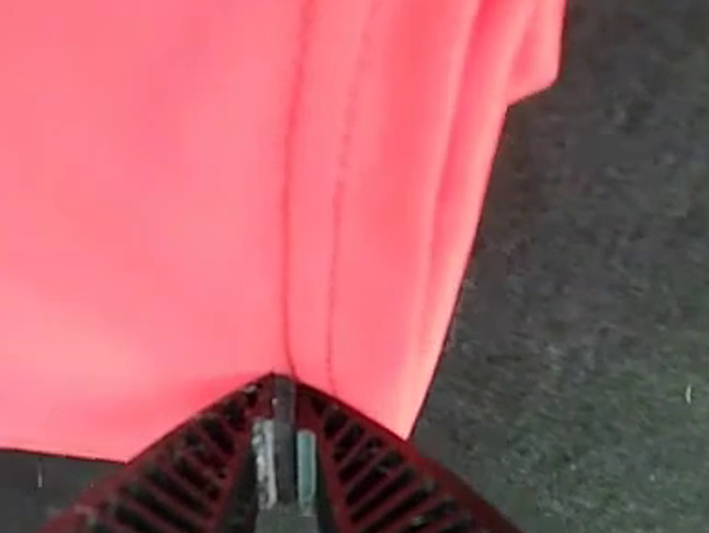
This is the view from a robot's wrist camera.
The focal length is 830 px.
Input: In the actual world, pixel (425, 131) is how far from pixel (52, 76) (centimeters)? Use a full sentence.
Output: The distance of pixel (425, 131) from pixel (52, 76) is about 5.5 centimeters.
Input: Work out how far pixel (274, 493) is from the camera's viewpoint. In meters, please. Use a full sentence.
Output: Pixel (274, 493) lies at roughly 0.122 meters from the camera.
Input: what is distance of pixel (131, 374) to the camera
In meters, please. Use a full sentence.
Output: From where the picture was taken, pixel (131, 374) is about 0.140 meters away.
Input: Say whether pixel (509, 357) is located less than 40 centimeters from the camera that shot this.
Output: yes
